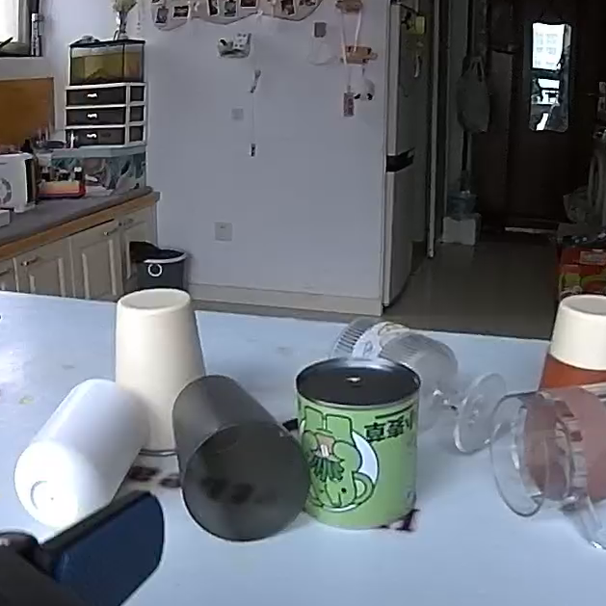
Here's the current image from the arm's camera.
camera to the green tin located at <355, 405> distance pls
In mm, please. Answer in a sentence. The camera is separated from the green tin located at <355, 405> by 385 millimeters.
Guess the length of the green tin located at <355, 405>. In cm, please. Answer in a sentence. The true length of the green tin located at <355, 405>, not its pixel size, is 10.1 centimeters.
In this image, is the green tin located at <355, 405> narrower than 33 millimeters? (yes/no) No.
